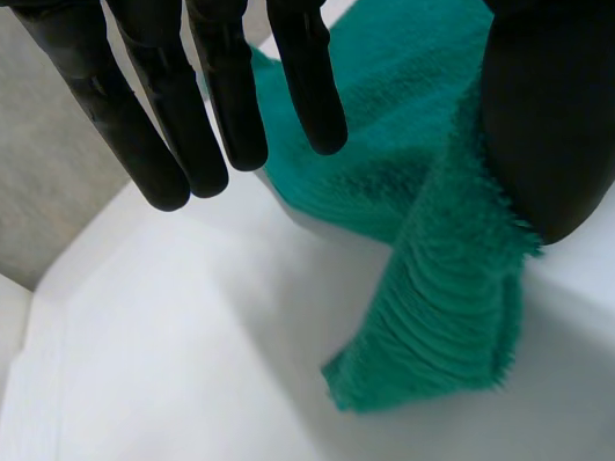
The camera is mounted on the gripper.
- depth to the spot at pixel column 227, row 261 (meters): 0.270
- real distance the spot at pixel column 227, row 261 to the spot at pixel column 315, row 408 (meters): 0.127
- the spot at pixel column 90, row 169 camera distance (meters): 0.542
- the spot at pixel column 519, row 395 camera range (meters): 0.124
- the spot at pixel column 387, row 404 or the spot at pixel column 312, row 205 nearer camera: spot at pixel column 387, row 404
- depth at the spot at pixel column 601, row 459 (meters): 0.104
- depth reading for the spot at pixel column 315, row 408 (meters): 0.163
